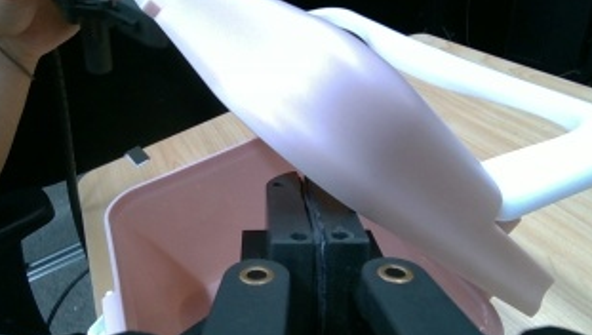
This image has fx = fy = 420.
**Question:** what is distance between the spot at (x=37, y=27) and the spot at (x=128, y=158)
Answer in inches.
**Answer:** 10.0 inches

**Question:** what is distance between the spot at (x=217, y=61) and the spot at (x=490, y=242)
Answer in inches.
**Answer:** 3.3 inches

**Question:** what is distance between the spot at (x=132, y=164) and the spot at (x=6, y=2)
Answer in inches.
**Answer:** 10.9 inches

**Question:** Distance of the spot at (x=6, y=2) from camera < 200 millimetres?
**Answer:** no

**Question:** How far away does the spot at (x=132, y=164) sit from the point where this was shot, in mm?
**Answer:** 559 millimetres

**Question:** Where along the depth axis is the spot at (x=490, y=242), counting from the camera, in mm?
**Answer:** 112 millimetres

